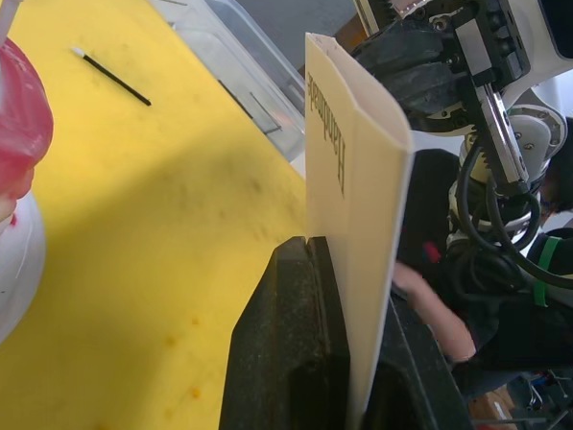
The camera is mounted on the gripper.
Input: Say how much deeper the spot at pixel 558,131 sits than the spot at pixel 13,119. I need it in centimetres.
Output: 8.0cm, approximately.
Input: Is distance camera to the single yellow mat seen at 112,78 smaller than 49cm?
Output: Yep
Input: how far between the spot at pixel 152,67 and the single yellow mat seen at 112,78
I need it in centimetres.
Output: approx 6.6cm
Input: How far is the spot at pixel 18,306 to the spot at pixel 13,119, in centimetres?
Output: The distance is about 7.3cm.
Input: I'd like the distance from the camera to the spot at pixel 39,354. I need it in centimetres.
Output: The spot at pixel 39,354 sits about 13.4cm away.
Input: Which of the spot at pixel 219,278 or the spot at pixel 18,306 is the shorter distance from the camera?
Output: Looks like the spot at pixel 18,306.
